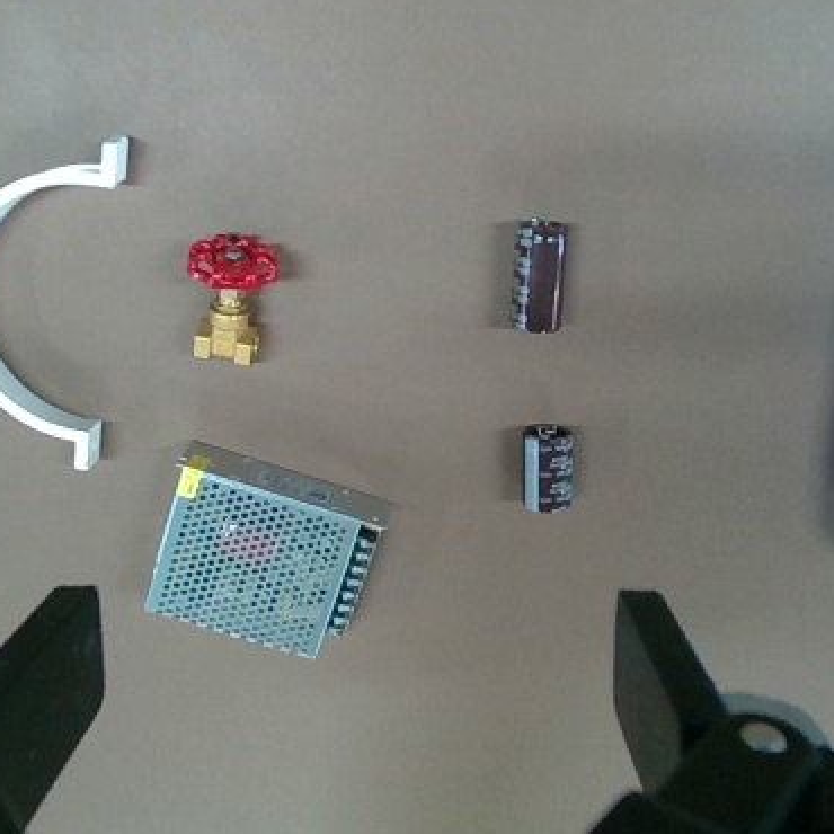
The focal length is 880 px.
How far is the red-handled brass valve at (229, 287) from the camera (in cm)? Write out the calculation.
Real span ~ 7.1 cm
Edges: (218, 356), (238, 236)
Span in the image = sqrt((238 - 218)**2 + (356 - 236)**2) = 122 px
Distance from the camera = focal length * real span / span in the image = 880 * 7.1 / 122 = 51.2 cm
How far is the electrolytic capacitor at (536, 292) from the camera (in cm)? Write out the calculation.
Real span ~ 6.4 cm
Edges: (534, 332), (542, 220)
Span in the image = sqrt((542 - 534)**2 + (332 - 220)**2) = 112 px
Distance from the camera = focal length * real span / span in the image = 880 * 6.4 / 112 = 50.3 cm
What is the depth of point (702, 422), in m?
0.540
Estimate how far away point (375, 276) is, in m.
0.522
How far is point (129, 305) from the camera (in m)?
0.526
